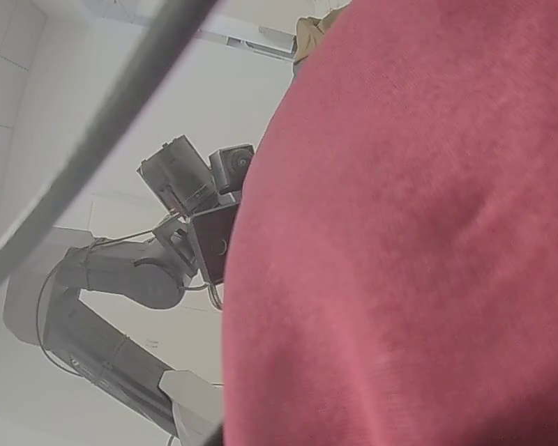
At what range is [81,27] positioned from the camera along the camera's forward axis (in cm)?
320.1

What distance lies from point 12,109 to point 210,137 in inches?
80.27

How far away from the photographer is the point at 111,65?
3.28m

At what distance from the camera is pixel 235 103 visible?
3.58m

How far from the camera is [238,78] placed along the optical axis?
3.56 meters

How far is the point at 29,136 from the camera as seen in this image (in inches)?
125.70

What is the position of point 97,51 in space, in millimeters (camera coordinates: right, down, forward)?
(-1881, -1659, 3255)

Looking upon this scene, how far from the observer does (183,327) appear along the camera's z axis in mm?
3222

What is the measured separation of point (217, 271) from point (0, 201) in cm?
405.9

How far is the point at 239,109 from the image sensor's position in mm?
3589

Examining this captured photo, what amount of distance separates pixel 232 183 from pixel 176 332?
3237mm

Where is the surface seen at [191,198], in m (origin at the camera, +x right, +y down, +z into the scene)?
(-0.077, -0.020, 0.318)

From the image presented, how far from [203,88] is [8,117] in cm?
198.4

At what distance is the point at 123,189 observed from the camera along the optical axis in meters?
3.42

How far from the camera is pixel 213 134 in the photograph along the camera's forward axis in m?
3.56

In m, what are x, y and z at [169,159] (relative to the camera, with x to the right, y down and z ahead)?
(-0.097, -0.053, 0.313)
